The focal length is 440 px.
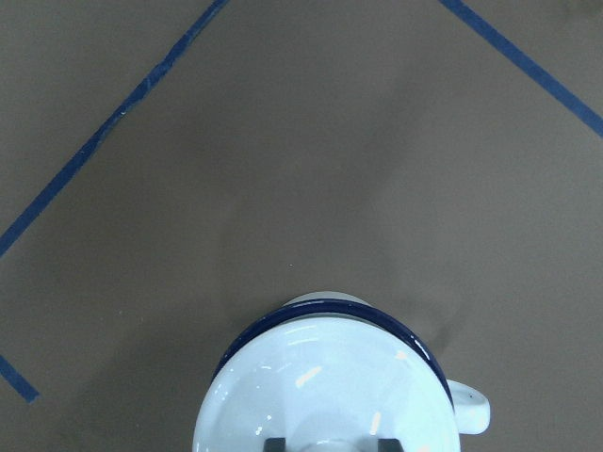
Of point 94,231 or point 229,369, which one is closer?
point 229,369

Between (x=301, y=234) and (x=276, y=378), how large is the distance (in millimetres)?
143

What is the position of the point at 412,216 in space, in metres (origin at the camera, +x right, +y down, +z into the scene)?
(0.073, -0.008, 0.291)

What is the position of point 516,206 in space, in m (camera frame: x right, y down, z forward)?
(0.141, -0.014, 0.287)

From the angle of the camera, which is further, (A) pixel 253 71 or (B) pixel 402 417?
(A) pixel 253 71

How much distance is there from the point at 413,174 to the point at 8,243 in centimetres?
28.3

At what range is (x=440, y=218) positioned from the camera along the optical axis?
11.41 inches

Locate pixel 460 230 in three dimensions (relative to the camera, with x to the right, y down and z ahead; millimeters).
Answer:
(104, 1, 289)

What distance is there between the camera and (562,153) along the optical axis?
28.7 centimetres

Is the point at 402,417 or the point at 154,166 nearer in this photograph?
the point at 402,417

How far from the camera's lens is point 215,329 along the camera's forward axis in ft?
0.968

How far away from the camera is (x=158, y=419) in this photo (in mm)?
294

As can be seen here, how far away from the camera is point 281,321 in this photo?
19.2 cm

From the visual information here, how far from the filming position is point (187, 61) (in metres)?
0.305

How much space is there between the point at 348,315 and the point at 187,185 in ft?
0.543

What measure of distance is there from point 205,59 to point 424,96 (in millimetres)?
152

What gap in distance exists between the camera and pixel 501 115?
291 millimetres

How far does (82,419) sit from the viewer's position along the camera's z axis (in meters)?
0.297

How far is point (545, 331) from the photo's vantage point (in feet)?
0.927

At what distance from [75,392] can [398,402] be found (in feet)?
0.787

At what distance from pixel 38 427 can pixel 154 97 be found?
0.241m
